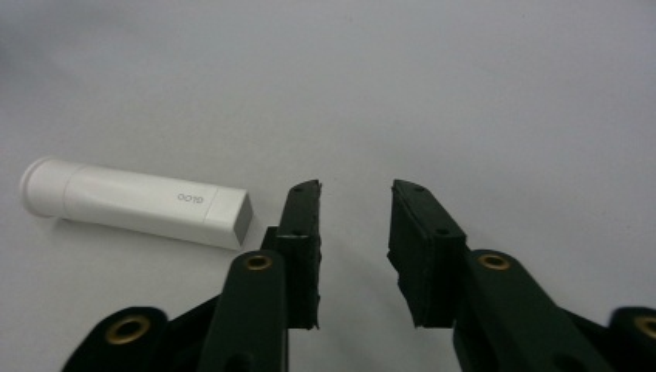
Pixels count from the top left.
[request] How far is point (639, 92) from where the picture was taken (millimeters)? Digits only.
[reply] 193
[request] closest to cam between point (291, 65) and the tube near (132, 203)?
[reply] tube near (132, 203)
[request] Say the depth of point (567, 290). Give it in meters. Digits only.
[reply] 0.126
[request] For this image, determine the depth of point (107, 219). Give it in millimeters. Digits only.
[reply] 137
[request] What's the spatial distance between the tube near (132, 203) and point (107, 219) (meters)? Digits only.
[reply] 0.017
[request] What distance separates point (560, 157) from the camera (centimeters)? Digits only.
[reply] 16.5
